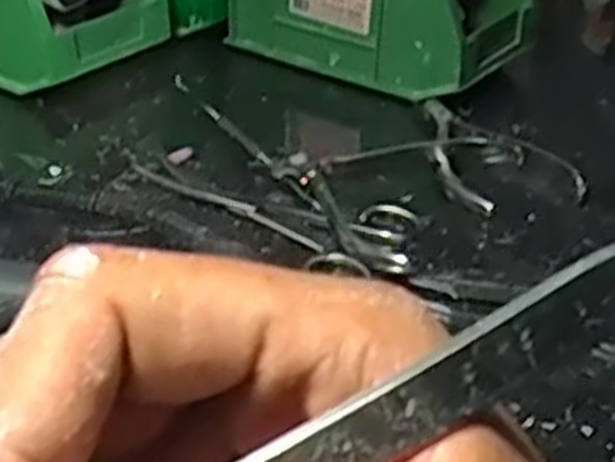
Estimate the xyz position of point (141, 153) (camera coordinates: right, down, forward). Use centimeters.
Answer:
(-8.5, -4.0, 50.4)

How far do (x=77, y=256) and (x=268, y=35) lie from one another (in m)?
0.510

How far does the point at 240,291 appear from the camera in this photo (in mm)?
136

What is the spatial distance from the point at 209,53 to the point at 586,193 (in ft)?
0.911

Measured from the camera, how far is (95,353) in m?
0.126

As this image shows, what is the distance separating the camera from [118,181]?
476mm

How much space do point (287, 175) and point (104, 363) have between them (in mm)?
360

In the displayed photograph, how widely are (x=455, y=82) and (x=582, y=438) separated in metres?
0.264

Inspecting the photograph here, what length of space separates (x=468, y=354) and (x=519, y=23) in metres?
0.504

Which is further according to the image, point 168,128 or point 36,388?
point 168,128

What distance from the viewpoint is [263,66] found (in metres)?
0.637

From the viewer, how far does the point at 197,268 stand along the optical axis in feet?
0.448

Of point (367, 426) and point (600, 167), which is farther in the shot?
point (600, 167)

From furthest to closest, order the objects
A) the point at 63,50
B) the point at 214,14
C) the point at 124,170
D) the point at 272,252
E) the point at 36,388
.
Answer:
the point at 214,14
the point at 63,50
the point at 124,170
the point at 272,252
the point at 36,388

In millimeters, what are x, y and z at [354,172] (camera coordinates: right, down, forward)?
(24, -30, 507)

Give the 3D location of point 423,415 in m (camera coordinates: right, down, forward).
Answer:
(0.016, 0.025, 0.138)

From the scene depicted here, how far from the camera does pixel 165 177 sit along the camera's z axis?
1.572 ft

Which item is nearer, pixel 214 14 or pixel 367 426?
pixel 367 426

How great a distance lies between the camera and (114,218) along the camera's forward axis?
44.5 cm

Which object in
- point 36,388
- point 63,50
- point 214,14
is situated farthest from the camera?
point 214,14

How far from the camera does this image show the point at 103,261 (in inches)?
5.18

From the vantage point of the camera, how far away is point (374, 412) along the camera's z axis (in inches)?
5.31

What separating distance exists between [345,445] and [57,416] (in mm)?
39
